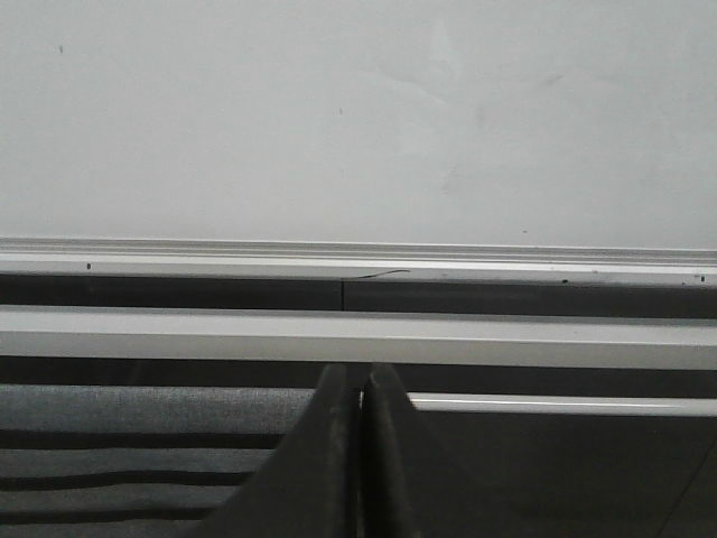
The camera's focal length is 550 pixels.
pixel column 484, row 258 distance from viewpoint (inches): 11.7
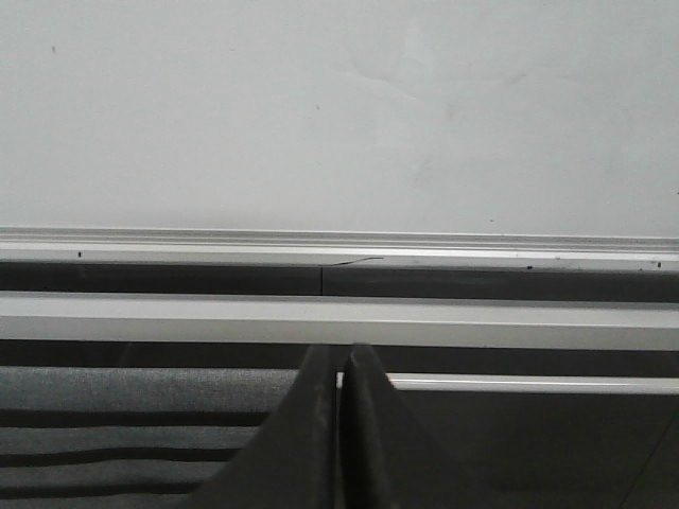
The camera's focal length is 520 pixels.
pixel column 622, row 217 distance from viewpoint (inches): 11.8
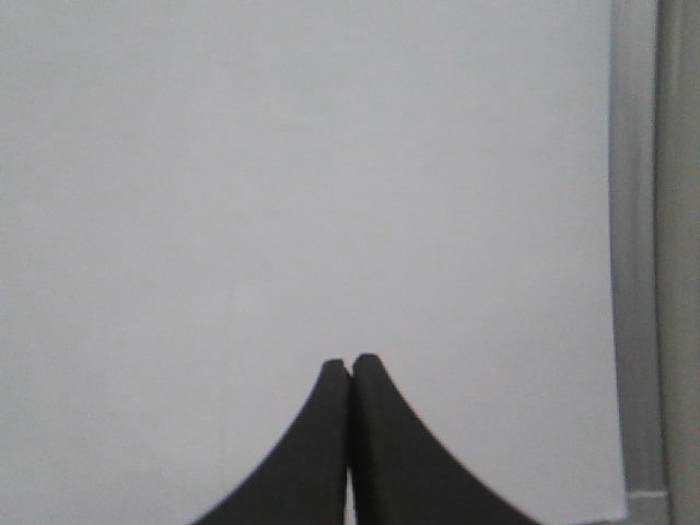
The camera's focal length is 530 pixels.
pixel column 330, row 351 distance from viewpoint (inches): 12.0
